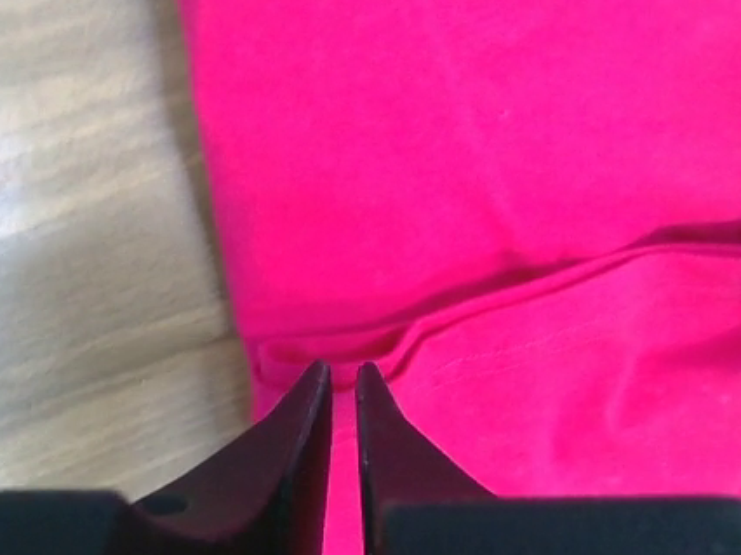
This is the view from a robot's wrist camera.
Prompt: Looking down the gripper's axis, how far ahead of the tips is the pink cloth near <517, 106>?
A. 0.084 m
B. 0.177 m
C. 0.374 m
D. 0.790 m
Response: A. 0.084 m

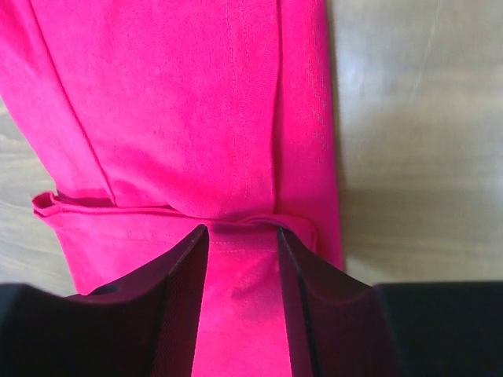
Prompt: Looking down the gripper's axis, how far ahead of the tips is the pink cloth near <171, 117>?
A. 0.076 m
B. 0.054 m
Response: B. 0.054 m

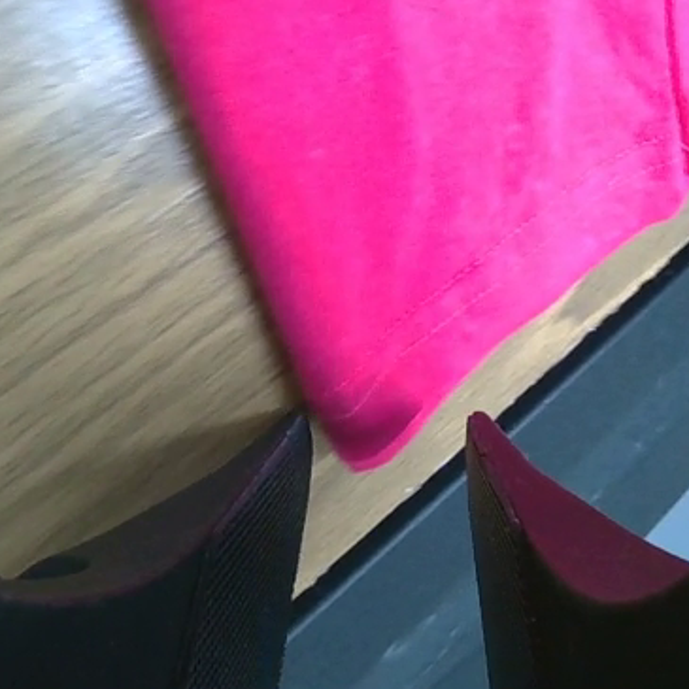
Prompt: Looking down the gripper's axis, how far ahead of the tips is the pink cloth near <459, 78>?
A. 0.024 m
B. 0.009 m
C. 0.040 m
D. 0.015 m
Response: C. 0.040 m

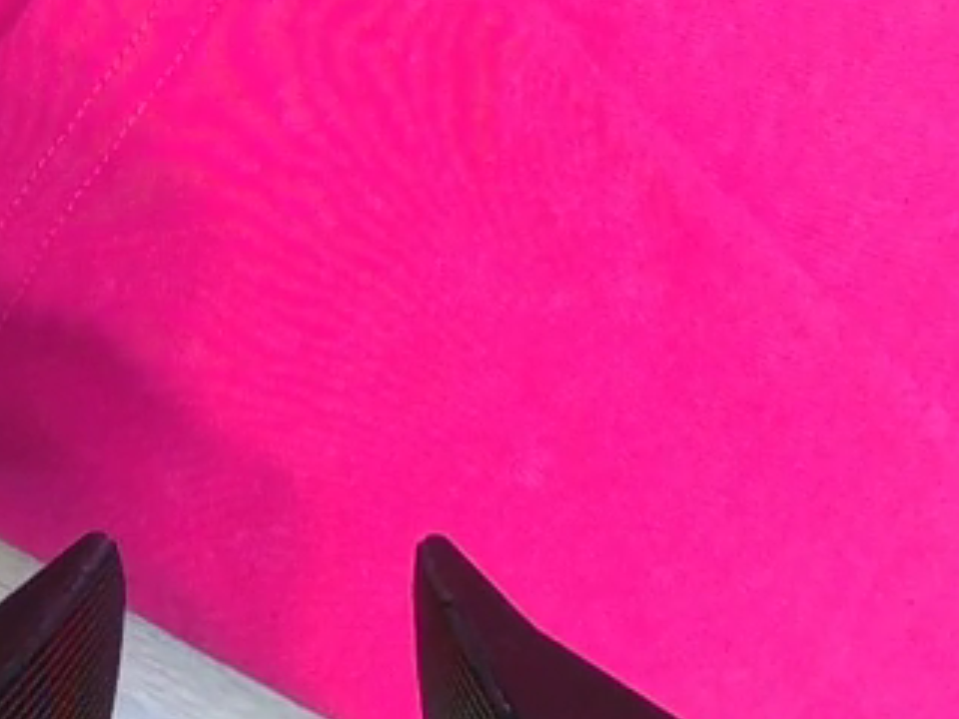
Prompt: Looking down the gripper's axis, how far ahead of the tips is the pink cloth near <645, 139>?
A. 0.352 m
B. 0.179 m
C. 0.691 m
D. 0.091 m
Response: D. 0.091 m

